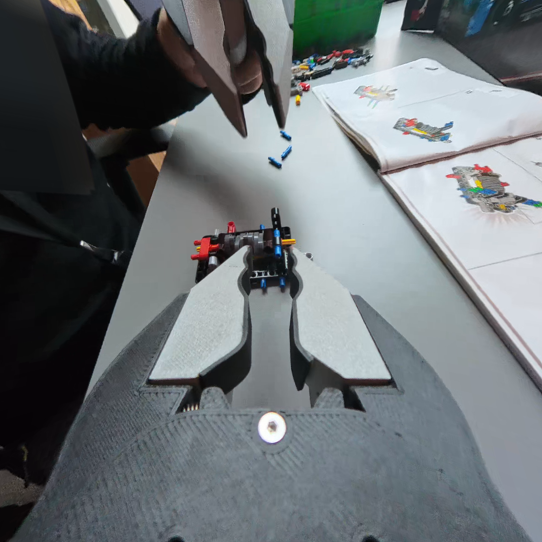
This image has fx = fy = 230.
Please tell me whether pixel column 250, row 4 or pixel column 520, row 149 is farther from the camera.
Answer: Pixel column 520, row 149
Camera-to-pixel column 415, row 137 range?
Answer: Approx. 0.262 m
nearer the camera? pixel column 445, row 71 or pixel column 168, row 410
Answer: Pixel column 168, row 410
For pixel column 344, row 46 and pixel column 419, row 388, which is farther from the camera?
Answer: Pixel column 344, row 46
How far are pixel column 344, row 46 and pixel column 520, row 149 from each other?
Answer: Approx. 0.445 m
